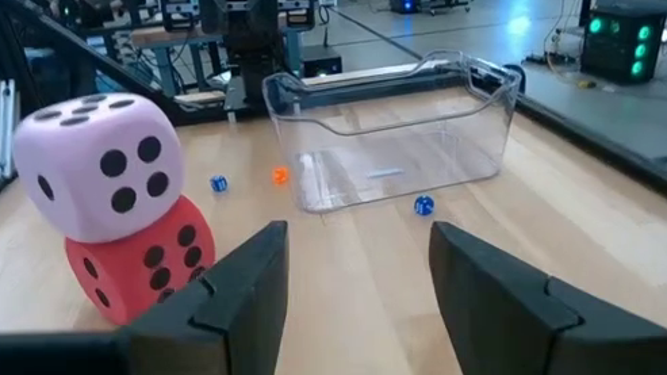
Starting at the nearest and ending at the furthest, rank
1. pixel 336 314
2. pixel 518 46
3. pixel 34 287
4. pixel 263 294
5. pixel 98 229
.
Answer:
pixel 263 294 → pixel 98 229 → pixel 336 314 → pixel 34 287 → pixel 518 46

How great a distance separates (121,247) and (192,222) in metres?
0.054

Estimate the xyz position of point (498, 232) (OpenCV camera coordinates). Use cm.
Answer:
(14.7, 3.9, 39.8)

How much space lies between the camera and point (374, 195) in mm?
468

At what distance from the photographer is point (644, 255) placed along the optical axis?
35.6 cm

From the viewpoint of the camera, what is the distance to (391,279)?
0.357 meters

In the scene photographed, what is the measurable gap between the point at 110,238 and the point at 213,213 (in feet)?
0.619

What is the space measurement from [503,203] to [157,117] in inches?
12.93

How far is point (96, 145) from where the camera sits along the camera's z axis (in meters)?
0.258

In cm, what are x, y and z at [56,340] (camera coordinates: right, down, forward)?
(-2.2, 1.2, 3.5)

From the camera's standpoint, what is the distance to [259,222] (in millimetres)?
446

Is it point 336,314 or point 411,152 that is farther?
point 411,152

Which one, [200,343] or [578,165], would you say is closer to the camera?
[200,343]

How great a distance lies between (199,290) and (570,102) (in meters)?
3.287

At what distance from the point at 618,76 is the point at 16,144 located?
3696 millimetres

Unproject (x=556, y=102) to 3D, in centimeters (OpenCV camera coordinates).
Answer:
(148.2, -56.8, 291.5)

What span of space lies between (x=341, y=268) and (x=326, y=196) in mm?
104

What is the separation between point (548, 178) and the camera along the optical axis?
1.546ft

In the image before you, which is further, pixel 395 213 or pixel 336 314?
pixel 395 213

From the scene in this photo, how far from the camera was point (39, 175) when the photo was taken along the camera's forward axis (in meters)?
0.268

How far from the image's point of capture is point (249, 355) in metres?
0.070

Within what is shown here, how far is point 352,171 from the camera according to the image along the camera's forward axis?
17.82 inches

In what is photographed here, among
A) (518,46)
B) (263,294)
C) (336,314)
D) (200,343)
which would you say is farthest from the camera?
(518,46)
